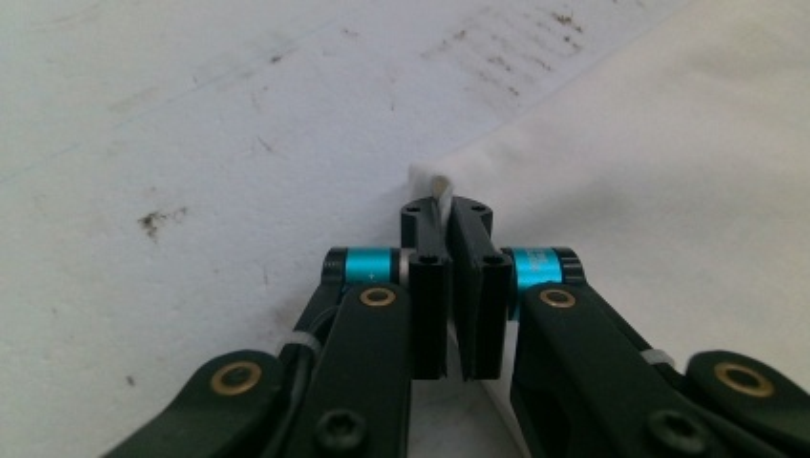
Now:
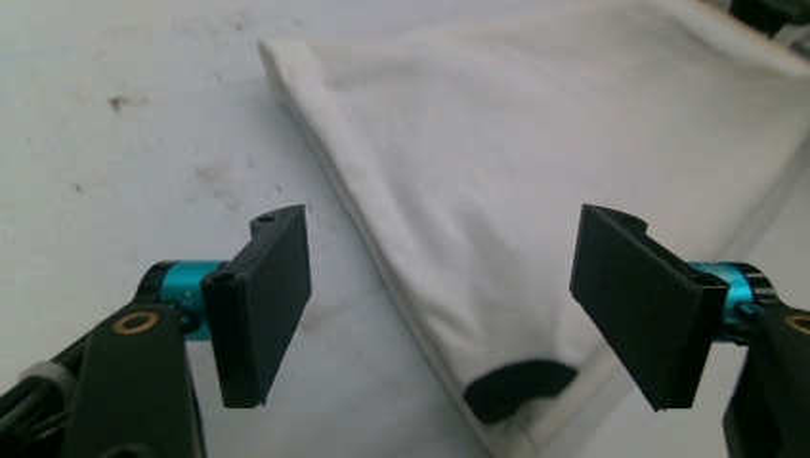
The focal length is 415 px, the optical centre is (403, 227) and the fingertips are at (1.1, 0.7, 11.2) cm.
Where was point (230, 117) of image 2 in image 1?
[298, 211]
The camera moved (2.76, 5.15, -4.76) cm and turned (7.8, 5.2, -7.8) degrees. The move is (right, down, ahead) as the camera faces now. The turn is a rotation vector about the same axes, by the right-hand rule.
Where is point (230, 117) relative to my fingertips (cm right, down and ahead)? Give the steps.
Same point in image 1: (298, 211)
Lens distortion: small
Without the rotation = (298, 211) rotated by (-7.8, -5.2, 7.8) degrees = (256, 251)
Disparity in y = 251 - 117 = 134 px
Pixels from centre = 251 - 227 = 24 px
Depth = (focal length * move down - pixels from centre * move ahead) / disparity = (415 * 5.15 - 24 * (-4.76)) / 134 = (2137.25 - (-114.24)) / 134 = 2251.49 / 134 = 16.8 cm
Right of the camera = (x - centre x) * depth / focal length = (230 - 403) * 16.8 / 415 = -7.0 cm
Down from the camera = (y - centre y) * depth / focal length = (117 - 227) * 16.8 / 415 = -4.5 cm
From the fingertips = (right, down, depth) - fingertips = (-7.0, -4.5, 16.8) - (1.1, 0.7, 11.2) = (-8.1, -5.2, 5.6) cm
Is that point where the fingertips would close? no
